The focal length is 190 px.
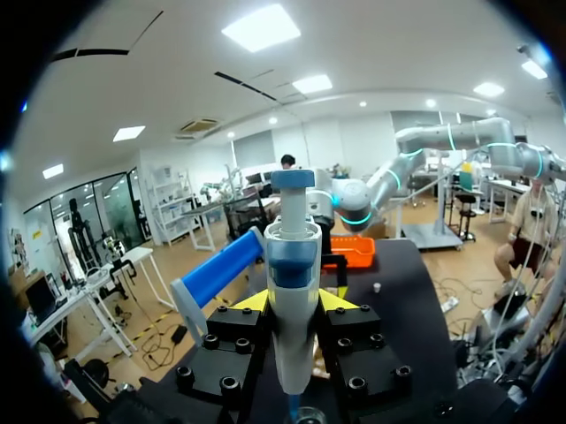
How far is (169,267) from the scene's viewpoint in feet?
8.883

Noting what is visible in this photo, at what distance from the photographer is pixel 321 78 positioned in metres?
2.374

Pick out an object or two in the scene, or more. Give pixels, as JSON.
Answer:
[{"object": "white ceiling", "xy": [355, 52]}]

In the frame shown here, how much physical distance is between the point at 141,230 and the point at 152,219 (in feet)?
4.105

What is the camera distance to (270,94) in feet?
9.738

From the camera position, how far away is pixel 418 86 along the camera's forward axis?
233.9 cm

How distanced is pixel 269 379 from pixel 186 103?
3477mm

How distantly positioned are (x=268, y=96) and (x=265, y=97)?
0.054 meters

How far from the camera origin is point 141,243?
4.415 metres

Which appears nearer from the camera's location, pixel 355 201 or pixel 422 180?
pixel 355 201

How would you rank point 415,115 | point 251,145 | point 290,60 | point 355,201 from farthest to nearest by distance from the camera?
point 251,145
point 415,115
point 290,60
point 355,201

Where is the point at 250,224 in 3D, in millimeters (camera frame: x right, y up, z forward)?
(-426, -58, 1979)

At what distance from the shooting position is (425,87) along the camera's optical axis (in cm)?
229.6

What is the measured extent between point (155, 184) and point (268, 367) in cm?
496.8

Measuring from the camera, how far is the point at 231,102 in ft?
9.421

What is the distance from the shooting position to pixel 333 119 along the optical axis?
15.840 ft

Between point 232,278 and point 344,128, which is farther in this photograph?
point 344,128

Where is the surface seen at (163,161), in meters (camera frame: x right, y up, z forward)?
(-3.404, 1.558, 3.998)
